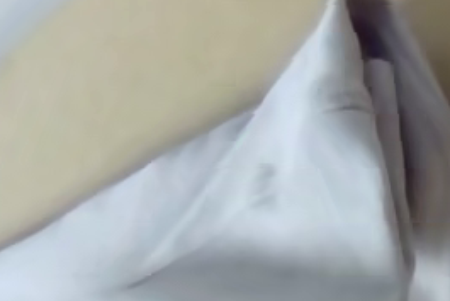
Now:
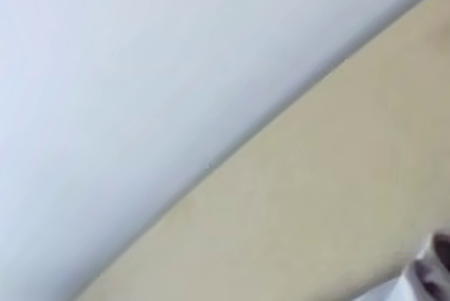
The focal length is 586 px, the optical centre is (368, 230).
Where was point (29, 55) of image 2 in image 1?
out of view
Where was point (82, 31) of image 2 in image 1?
out of view
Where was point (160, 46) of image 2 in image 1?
out of view
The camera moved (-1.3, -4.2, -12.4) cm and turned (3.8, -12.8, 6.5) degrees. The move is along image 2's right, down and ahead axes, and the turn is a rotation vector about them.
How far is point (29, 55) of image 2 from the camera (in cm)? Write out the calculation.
Match in image 1: out of view, so can't triangulate
Depth by eye ≈ 36.4 cm
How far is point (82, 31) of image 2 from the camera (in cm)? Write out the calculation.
Match in image 1: out of view, so can't triangulate
Depth by eye ≈ 36.6 cm
